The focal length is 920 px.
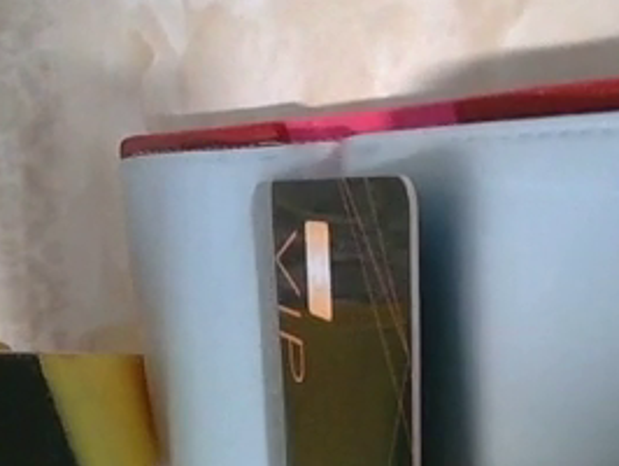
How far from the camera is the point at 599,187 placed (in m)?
0.08

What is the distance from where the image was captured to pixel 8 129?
0.28 metres

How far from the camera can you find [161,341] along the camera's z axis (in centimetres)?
15.4

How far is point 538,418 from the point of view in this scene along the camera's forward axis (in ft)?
0.28

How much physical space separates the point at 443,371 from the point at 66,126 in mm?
157

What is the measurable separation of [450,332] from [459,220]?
0.01 m

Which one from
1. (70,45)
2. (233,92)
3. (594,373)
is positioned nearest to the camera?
(594,373)

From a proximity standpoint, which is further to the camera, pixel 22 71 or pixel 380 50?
pixel 22 71

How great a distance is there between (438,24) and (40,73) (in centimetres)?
16.6

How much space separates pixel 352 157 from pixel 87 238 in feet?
0.41

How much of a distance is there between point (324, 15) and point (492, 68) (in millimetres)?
35

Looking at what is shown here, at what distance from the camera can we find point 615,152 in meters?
0.08

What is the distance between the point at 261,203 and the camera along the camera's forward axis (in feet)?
0.39

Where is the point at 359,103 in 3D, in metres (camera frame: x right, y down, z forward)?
(0.007, -0.016, 0.119)

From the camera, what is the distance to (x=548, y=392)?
8.5 cm

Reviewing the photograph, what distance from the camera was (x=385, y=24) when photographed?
11.3cm

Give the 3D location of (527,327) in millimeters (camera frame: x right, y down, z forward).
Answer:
(21, 9, 87)

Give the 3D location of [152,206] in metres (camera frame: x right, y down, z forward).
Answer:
(-0.025, -0.004, 0.151)

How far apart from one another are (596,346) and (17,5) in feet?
0.73

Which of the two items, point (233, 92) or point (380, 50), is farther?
point (233, 92)

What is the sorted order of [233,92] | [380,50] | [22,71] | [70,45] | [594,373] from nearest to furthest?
[594,373] < [380,50] < [233,92] < [70,45] < [22,71]

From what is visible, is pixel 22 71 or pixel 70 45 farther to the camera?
pixel 22 71

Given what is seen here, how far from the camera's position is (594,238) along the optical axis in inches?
3.14
